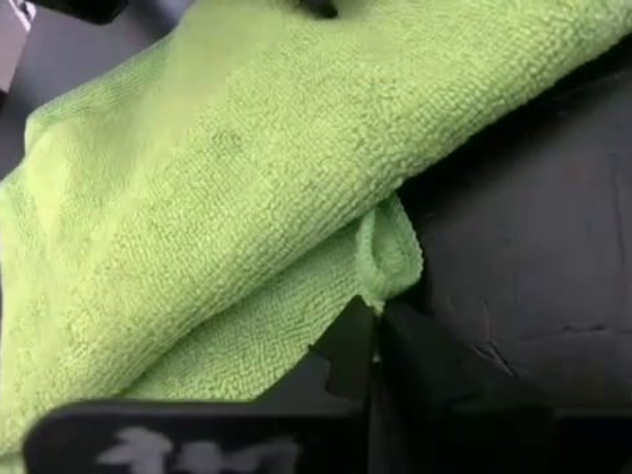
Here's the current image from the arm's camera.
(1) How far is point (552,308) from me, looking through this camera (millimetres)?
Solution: 85 mm
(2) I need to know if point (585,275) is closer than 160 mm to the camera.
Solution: Yes
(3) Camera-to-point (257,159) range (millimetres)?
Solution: 110 mm
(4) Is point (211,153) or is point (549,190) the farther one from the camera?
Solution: Point (211,153)
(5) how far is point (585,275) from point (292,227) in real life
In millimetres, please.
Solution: 63 mm
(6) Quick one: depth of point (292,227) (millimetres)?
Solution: 101 mm
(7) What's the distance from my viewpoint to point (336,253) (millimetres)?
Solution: 109 mm
